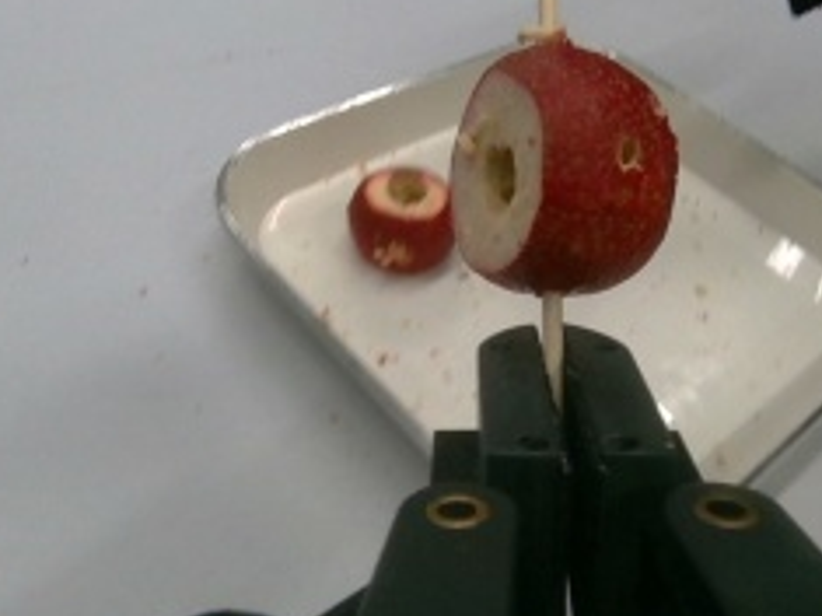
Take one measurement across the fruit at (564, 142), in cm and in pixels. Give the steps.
True span ≈ 2.7 cm
Edge pixels: (564, 40), (564, 292)
Span in the image = 292 - 40 = 252 px
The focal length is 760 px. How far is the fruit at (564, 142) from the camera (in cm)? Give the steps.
Depth = focal length × true span / span in the image = 760 × 2.7 / 252 = 8.1 cm
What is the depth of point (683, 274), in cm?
21.6
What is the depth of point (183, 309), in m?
0.190
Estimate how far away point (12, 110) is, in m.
0.230
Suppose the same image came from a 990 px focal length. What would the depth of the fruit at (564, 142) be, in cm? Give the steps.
Depth = focal length × true span / span in the image = 990 × 2.7 / 252 = 10.6 cm
